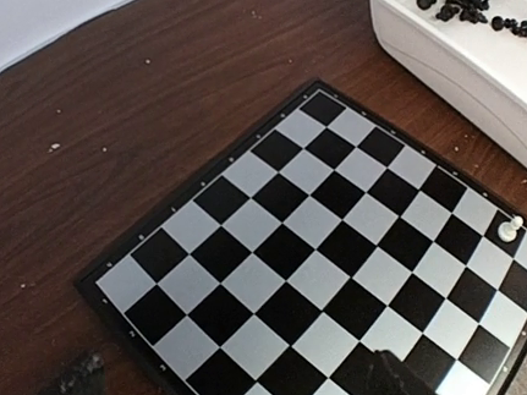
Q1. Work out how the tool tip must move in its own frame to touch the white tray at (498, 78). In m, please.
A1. Go 0.211 metres right, 0.031 metres up and 0.224 metres forward.

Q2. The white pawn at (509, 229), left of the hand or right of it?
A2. Looks like right.

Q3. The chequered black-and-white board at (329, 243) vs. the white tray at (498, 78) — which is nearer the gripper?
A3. Closer one's the chequered black-and-white board.

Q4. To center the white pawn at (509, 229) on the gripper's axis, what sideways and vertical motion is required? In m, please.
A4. Aligning the claw with the white pawn at (509, 229) in gripper coordinates takes 0.214 metres right and 0.073 metres down.

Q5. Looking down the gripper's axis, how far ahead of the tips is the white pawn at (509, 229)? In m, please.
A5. Close to 0.165 metres.

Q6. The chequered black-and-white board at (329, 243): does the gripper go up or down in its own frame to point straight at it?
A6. It's down in the gripper's frame.

